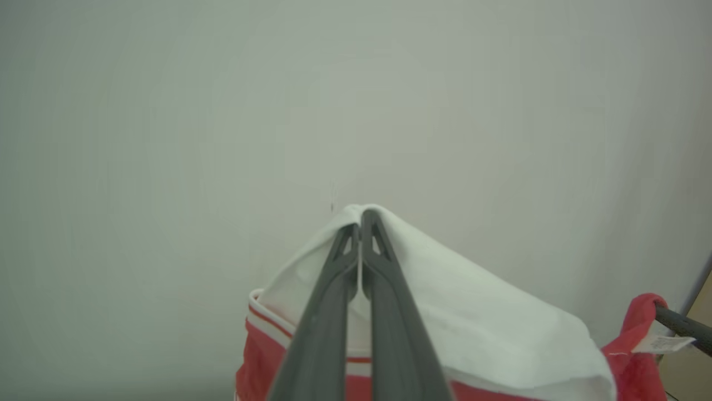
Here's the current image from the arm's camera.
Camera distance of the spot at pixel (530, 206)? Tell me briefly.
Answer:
Close to 46.6 cm.
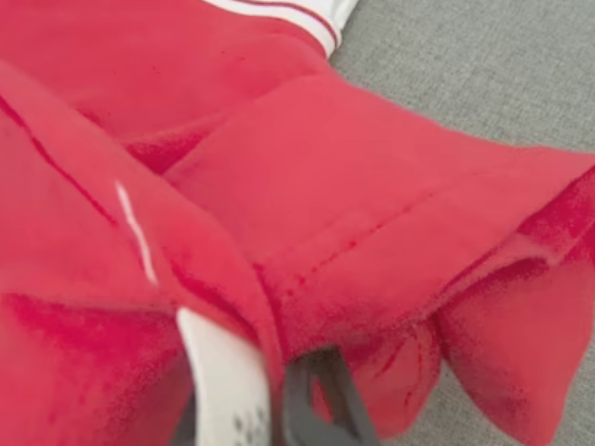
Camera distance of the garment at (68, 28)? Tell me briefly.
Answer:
Close to 27.6 cm.
